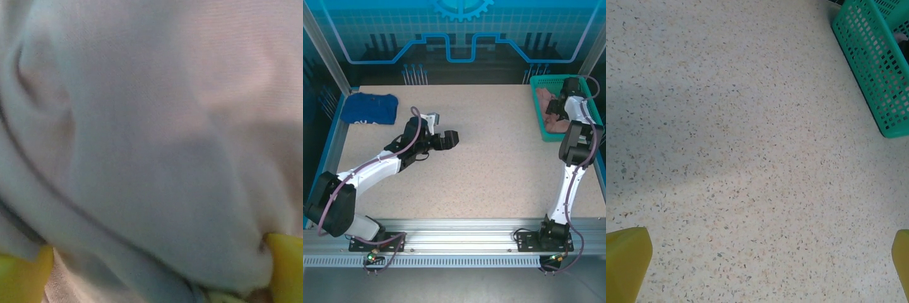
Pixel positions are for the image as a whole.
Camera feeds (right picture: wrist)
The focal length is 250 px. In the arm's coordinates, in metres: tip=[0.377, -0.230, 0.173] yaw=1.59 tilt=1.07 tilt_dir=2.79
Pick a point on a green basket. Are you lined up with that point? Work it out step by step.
Green basket: at (881, 69)
Spot straight below the gripper: (670, 261)
Offset right in the image ≈ 0.294 m
Offset up in the image ≈ 0.329 m
Image right, in the arm's axes = (cos(yaw), sin(yaw)) = (cos(1.59), sin(1.59)) = (-0.019, 1.000)
Image up, in the arm's axes = (-sin(yaw), cos(yaw)) = (-1.000, -0.019)
Move = offset right × image right + offset up × image up = 0.294 × (-0.019, 1.000) + 0.329 × (-1.000, -0.019) = (-0.335, 0.288) m
Target = tip + move = (0.377, -0.230) + (-0.335, 0.288) = (0.042, 0.058) m
Length of the move = √((-0.335)² + 0.288²) = 0.442 m
Lined up (within 0.02 m)? 0.442 ≥ 0.02, so no
